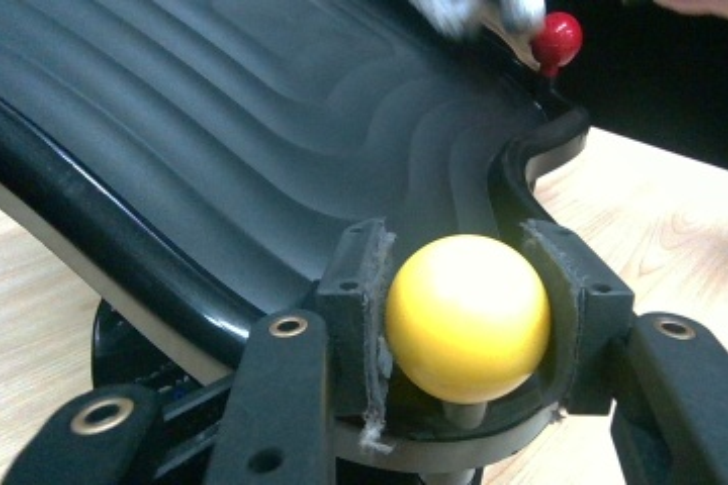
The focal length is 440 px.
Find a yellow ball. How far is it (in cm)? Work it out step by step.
Position in the image: (466, 318)
Opposite edges: (468, 235), (468, 403)
Size in the image = 403 - 235 = 168 px
Physical size: about 3.3 cm
Depth = focal length * physical size / size in the image = 440 * 3.3 / 168 = 8.6 cm
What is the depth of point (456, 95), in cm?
24.8
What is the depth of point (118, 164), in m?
0.151
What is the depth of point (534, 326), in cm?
8.3
